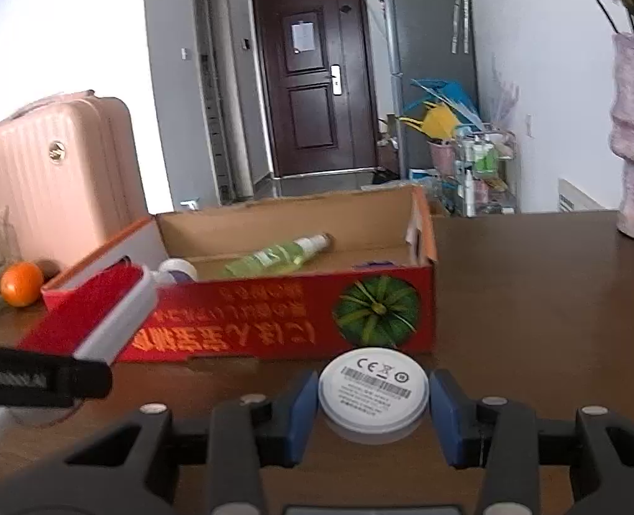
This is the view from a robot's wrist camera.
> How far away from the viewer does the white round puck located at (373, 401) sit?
approximately 13 cm
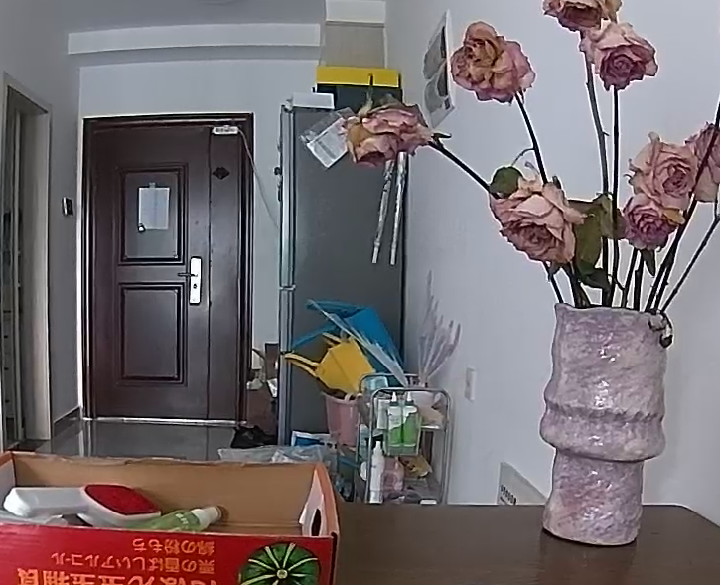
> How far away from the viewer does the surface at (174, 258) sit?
approximately 491 cm
